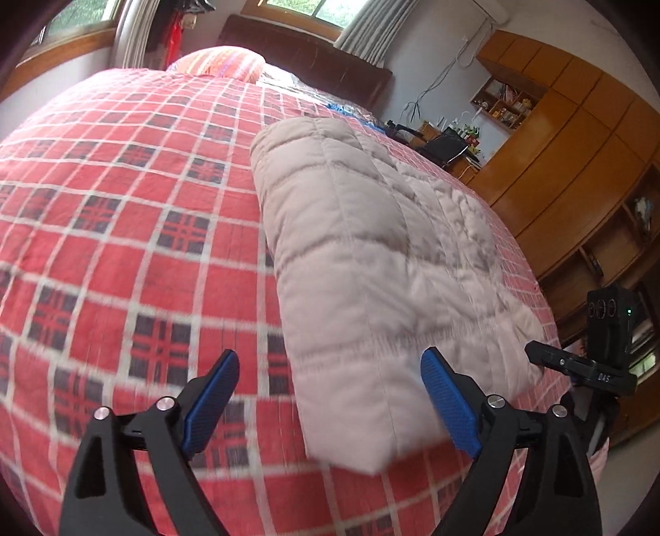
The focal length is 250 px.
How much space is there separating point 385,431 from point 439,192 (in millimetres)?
241

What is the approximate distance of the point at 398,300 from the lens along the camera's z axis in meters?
0.131

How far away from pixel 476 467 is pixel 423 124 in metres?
3.276

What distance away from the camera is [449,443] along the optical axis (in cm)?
18.5

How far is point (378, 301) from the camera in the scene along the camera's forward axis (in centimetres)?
12.5

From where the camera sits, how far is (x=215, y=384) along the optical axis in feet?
0.273

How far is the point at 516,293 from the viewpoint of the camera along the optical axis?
469 millimetres

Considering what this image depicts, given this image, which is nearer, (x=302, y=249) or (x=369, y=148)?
(x=302, y=249)

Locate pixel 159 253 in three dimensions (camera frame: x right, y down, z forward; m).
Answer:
(-0.130, -0.021, 0.162)

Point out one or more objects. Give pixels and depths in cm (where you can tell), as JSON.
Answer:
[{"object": "striped pillow", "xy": [218, 60]}, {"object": "pale pink quilted puffer jacket", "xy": [371, 256], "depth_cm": 13.7}, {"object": "cluttered desk", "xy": [446, 144], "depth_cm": 203.6}, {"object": "red plaid bed cover", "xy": [123, 215], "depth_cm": 16.0}]

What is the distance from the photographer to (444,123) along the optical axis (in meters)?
2.448

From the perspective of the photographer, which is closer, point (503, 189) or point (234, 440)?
point (234, 440)

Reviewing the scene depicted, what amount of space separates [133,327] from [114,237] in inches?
3.26

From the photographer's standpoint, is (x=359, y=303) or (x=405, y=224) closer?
(x=359, y=303)

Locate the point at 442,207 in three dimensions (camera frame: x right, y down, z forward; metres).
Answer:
(0.114, -0.074, 0.230)

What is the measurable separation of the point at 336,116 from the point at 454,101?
282.6 centimetres

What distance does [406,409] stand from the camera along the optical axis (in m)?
0.104

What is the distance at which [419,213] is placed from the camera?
190mm
